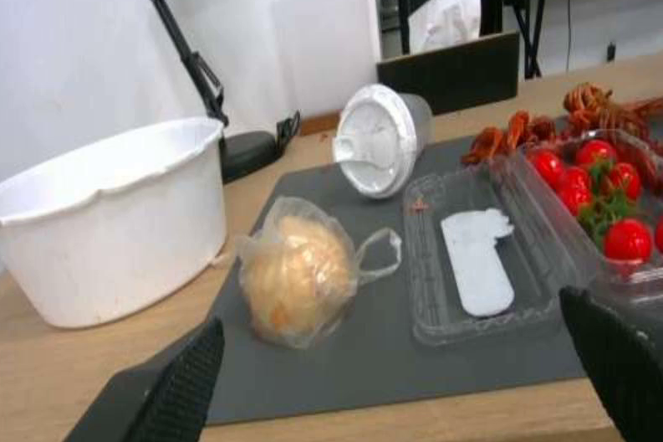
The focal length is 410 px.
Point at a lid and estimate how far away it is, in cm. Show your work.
Location: (375, 136)
Edge pixels: (338, 129), (416, 152)
Size in pixels = √((416 - 338)² + (152 - 129)²) = 81 px
True size ≈ 8.6 cm
Depth = focal length · true size / size in pixels = 410 · 8.6 / 81 = 43.5 cm
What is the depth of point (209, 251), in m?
0.417
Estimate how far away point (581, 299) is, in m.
0.108
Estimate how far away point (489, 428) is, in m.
0.209
